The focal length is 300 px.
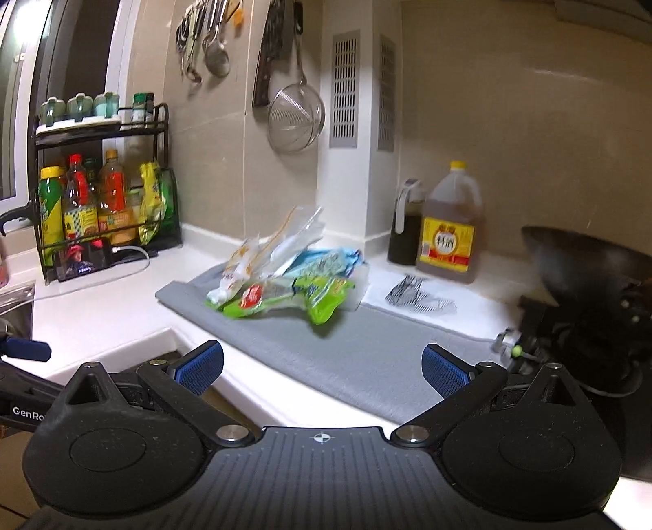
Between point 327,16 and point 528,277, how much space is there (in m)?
0.832

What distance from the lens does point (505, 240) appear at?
0.635 m

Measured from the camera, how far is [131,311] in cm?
44.3

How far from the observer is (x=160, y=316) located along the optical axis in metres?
0.436

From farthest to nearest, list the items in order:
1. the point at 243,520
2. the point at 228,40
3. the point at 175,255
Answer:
the point at 175,255 → the point at 228,40 → the point at 243,520

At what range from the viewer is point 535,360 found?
0.317 metres

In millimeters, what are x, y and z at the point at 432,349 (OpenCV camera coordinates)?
(46, 33, 123)

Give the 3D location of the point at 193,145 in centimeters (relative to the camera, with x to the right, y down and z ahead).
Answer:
(-34.1, -33.3, 68.4)

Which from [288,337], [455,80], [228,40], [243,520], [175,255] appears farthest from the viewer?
[175,255]

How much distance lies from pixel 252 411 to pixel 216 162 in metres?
0.553

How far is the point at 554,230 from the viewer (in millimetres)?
417

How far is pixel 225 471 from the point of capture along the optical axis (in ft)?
0.146

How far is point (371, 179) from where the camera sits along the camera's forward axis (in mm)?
676

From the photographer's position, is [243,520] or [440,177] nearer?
[243,520]

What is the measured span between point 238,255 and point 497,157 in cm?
62.0

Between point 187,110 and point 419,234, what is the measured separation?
2.252 ft

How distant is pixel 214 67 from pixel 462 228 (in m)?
0.661

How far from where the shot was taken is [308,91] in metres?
0.584

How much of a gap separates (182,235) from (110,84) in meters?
0.618

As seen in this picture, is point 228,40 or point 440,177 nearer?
point 228,40

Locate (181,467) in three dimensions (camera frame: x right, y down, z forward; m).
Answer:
(-0.027, 0.036, 0.043)

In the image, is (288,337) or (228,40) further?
(228,40)

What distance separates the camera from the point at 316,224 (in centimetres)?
53.4
